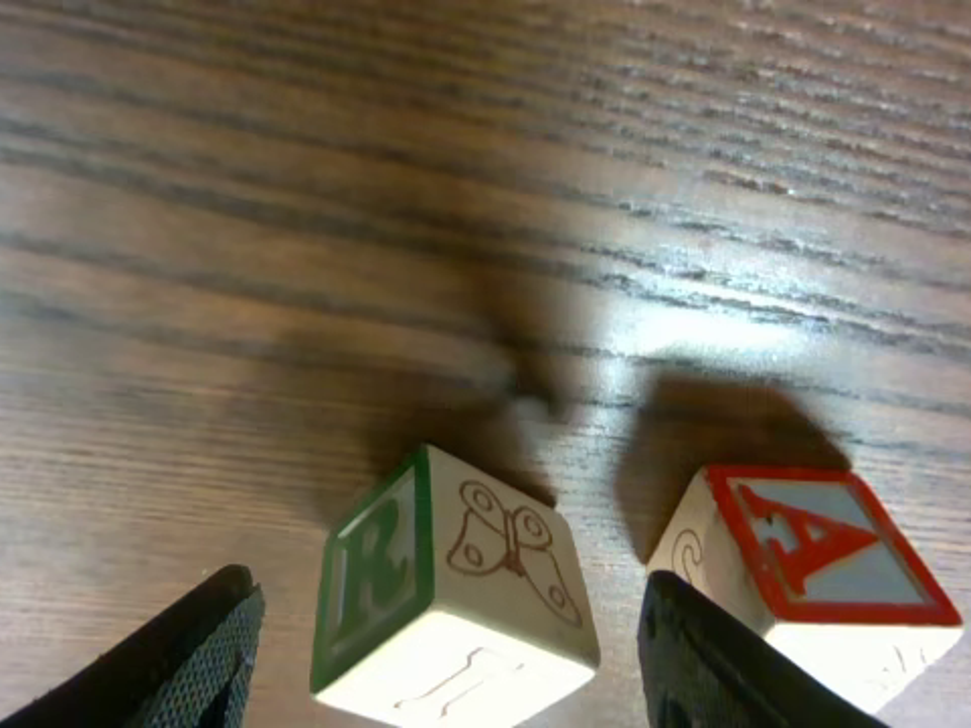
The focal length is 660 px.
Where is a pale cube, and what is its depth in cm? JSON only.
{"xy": [458, 644], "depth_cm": 8.5}
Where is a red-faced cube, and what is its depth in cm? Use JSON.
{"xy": [785, 542], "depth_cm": 9.6}
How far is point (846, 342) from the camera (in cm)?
9.7
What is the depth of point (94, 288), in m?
0.085
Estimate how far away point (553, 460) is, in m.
0.108
